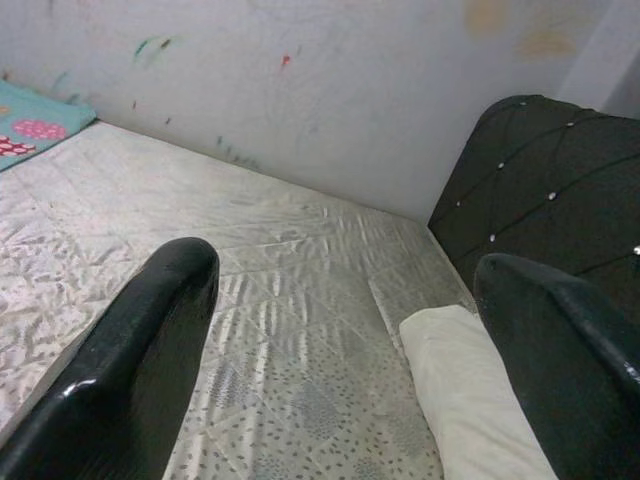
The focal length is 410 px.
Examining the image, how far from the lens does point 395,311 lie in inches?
37.39

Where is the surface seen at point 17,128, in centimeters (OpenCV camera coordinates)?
(-80.8, -29.0, 106.5)

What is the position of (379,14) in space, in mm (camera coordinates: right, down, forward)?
(168, -699, 1264)

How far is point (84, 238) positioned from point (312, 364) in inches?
19.58

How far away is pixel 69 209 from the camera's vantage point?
2.770 feet

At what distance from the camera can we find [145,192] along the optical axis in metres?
1.02

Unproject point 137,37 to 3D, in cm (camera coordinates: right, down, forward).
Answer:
(-59.2, -63.5, 127.6)

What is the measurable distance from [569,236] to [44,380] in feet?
3.31

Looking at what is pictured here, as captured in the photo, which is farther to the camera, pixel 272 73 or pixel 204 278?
pixel 272 73

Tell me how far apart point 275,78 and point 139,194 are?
61.3cm

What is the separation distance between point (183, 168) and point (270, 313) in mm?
670

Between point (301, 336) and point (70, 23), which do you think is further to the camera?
point (70, 23)

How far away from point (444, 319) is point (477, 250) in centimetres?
46.8

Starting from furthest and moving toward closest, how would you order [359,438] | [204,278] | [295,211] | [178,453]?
1. [295,211]
2. [359,438]
3. [178,453]
4. [204,278]

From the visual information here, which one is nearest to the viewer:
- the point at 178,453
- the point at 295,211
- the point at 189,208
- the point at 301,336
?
the point at 178,453

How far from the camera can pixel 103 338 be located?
0.06 metres

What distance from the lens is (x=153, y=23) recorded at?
49.71 inches

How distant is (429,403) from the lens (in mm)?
660

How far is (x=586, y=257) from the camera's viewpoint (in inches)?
32.91

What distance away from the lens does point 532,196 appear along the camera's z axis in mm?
1029

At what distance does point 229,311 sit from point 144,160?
0.68 m

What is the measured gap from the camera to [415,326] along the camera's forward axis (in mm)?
813

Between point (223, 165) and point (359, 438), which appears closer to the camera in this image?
point (359, 438)
